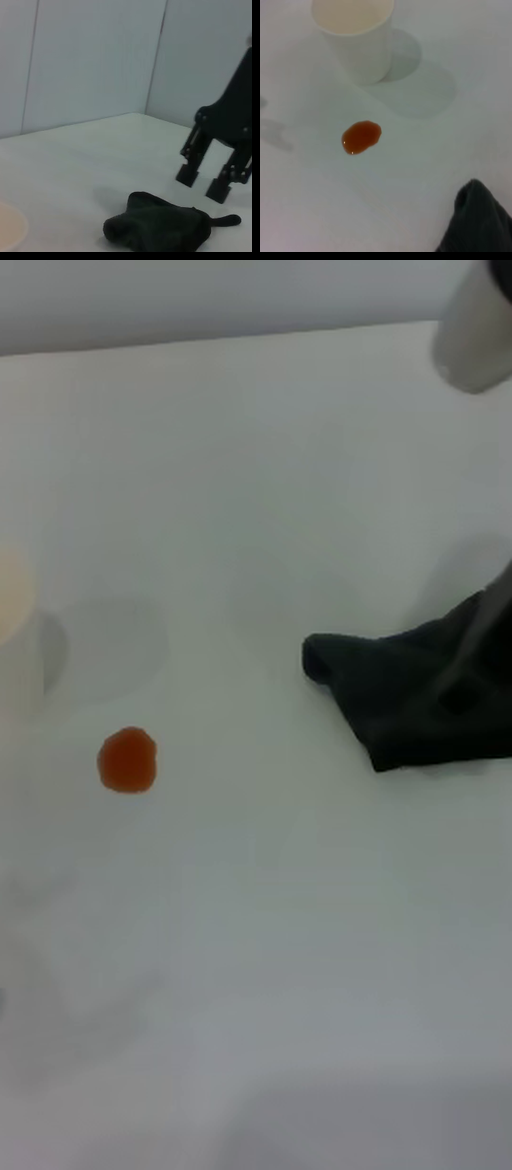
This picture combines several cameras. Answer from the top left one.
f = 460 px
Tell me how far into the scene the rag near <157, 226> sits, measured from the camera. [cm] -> 43.8 cm
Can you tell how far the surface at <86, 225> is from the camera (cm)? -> 46.3 cm
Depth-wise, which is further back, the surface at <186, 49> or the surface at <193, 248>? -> The surface at <186, 49>
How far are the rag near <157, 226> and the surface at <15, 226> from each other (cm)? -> 17.5 cm
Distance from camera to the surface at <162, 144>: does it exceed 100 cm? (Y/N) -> N
